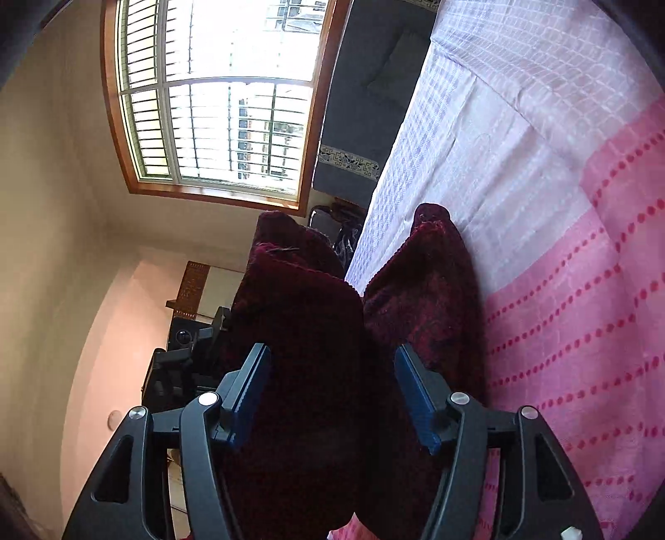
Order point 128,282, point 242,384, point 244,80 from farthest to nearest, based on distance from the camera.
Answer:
1. point 128,282
2. point 244,80
3. point 242,384

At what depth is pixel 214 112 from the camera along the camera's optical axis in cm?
141.9

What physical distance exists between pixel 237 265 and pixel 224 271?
0.144 meters

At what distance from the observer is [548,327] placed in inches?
3.12

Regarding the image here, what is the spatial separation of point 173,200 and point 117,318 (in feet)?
4.582

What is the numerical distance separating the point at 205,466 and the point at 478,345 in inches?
5.31

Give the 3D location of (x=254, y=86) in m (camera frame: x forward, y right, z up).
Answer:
(1.248, -0.498, 1.272)

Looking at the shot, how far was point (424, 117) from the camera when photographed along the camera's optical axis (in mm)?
284

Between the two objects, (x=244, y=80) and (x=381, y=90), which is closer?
(x=381, y=90)

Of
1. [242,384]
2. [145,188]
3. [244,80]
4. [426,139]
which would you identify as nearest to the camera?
[242,384]

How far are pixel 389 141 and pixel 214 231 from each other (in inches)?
67.10

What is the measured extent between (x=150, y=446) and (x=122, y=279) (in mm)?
3019

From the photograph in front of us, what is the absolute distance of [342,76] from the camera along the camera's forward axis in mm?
885

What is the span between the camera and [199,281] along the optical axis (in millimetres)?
2236

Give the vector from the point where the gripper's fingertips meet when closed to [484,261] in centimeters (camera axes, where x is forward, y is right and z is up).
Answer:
(1.1, 9.5, 5.0)

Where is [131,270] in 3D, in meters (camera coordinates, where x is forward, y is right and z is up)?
(2.157, -2.170, 0.137)

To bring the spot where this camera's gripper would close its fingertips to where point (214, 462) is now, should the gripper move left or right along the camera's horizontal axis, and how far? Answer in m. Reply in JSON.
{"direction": "left", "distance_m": 0.032}

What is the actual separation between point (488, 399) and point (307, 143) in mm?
1635

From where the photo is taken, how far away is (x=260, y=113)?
56.74 inches

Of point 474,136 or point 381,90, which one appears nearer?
point 474,136

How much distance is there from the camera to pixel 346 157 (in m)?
1.284

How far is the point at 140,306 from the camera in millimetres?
2081

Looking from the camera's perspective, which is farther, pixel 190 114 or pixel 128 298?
pixel 128 298

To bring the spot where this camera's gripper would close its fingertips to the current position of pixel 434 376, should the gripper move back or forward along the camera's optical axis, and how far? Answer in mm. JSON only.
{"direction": "back", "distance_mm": 43}

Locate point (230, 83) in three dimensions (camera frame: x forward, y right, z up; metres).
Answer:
(1.218, -0.671, 1.320)

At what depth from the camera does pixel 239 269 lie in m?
2.324

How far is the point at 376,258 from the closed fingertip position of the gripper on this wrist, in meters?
0.336
